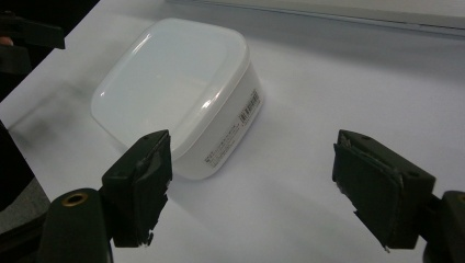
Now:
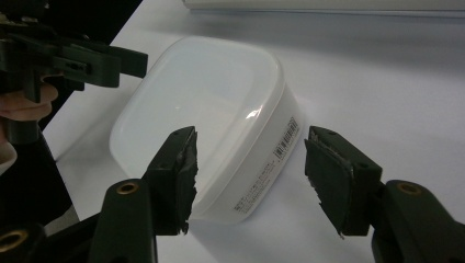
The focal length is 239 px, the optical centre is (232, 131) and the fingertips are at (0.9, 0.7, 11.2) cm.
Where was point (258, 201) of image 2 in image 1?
[225, 157]
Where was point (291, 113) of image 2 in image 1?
[253, 86]
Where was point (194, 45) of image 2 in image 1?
[172, 26]
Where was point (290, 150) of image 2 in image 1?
[252, 117]
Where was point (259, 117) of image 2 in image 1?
[225, 88]
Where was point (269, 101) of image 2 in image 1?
[235, 74]
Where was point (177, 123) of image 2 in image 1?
[156, 89]
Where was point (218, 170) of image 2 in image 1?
[189, 130]
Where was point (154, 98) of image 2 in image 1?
[134, 69]
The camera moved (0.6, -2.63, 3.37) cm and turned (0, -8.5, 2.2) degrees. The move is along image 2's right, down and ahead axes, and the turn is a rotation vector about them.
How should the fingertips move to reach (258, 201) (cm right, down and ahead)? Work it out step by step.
Same point in image 1: (225, 157)
Lens distortion: small
Without the rotation = (225, 157) rotated by (0, 8.5, -2.2) degrees = (262, 157)
Shift in y = 157 - 201 = -44 px
Pixels from centre = 157 - 131 = 26 px
Depth = (focal length * move down - pixels from centre * move ahead) / shift = (239 * (-2.63) - 26 * 3.37) / (-44) = (-628.57 - 87.62) / (-44) = -716.19 / (-44) = 16.3 cm
Right of the camera = (x - centre x) * depth / focal length = (258 - 232) * 16.3 / 239 = 1.8 cm
Down from the camera = (y - centre y) * depth / focal length = (201 - 131) * 16.3 / 239 = 4.8 cm
Offset = (right, down, depth) - fingertips = (1.8, 4.8, 16.3) - (0.9, 0.7, 11.2) = (0.9, 4.1, 5.1) cm
Between the fingers? no
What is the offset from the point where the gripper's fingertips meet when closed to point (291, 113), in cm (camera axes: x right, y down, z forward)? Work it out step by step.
Same point in image 1: (253, 86)
Lens distortion: small
Without the rotation = (253, 86) rotated by (0, 8.5, -2.2) degrees = (288, 83)
Shift in y = 83 - 113 = -30 px
Pixels from centre = 83 - 131 = -48 px
Depth = (focal length * move down - pixels from centre * move ahead) / shift = (239 * (-2.63) - (-48) * 3.37) / (-30) = (-628.57 - (-161.76)) / (-30) = -466.81 / (-30) = 15.6 cm
Right of the camera = (x - centre x) * depth / focal length = (291 - 232) * 15.6 / 239 = 3.9 cm
Down from the camera = (y - centre y) * depth / focal length = (113 - 131) * 15.6 / 239 = -1.2 cm
Offset = (right, down, depth) - fingertips = (3.9, -1.2, 15.6) - (0.9, 0.7, 11.2) = (3.0, -1.9, 4.4) cm
Between the fingers? no
